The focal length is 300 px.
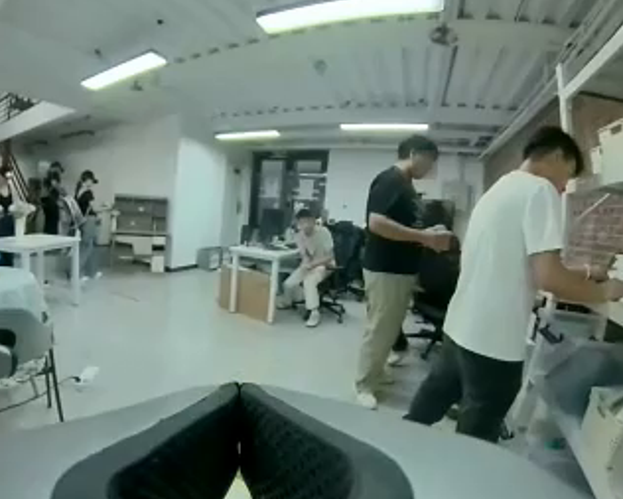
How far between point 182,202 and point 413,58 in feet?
12.150

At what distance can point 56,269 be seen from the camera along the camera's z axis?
314.1cm

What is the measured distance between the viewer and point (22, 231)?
1.868m

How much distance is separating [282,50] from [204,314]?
2.830 m

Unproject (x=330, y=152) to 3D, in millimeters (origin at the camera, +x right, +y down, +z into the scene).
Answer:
(377, -1768, 5394)

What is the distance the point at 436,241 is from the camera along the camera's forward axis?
5.407 ft

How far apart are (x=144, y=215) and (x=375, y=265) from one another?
3.723 m

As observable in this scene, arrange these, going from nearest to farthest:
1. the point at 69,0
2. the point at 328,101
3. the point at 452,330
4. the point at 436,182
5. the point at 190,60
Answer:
the point at 452,330
the point at 69,0
the point at 190,60
the point at 328,101
the point at 436,182

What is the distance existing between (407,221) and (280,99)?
3.145 m

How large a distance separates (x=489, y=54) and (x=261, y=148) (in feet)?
12.891

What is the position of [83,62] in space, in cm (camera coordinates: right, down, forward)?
(-242.7, -212.1, 233.5)

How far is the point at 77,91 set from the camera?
2954 mm

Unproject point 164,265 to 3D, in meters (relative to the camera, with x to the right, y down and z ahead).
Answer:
(-2.226, 0.256, 4.172)

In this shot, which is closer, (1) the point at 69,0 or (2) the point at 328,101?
(1) the point at 69,0

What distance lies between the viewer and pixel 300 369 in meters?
2.204

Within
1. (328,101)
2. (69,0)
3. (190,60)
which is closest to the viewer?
(69,0)

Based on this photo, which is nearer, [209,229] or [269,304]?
[269,304]

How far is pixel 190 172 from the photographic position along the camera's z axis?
4433mm

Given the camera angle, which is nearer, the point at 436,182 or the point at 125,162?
the point at 125,162

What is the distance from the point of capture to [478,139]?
4378mm

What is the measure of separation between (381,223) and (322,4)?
1.367m

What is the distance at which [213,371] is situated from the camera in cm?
195.6

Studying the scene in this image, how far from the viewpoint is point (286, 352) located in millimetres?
2450
